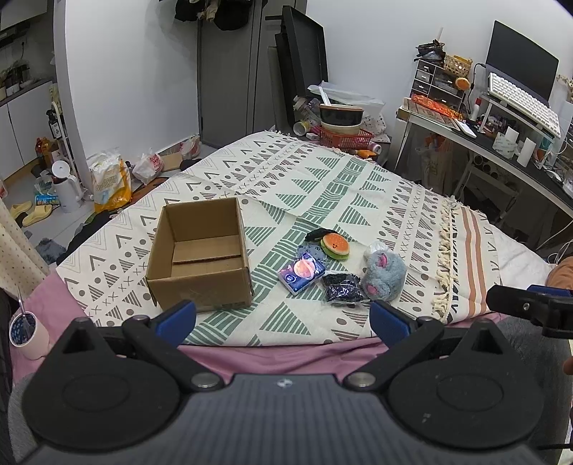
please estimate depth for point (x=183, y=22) 1.102 m
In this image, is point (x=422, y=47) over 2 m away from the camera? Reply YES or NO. NO
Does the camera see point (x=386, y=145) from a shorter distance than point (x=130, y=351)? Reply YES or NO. NO
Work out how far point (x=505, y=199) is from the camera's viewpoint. 0.834 m
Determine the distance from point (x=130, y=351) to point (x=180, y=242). 0.462 m
